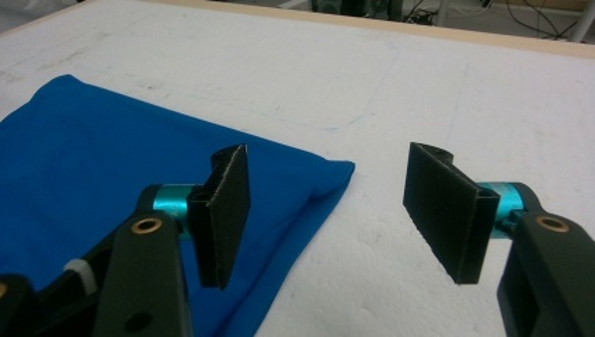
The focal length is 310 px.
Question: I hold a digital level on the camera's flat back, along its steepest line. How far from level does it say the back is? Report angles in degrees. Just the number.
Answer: 44

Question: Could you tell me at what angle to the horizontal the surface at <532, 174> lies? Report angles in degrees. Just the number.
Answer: 0

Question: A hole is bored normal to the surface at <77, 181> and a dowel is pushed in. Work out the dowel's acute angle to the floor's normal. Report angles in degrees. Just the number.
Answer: 1

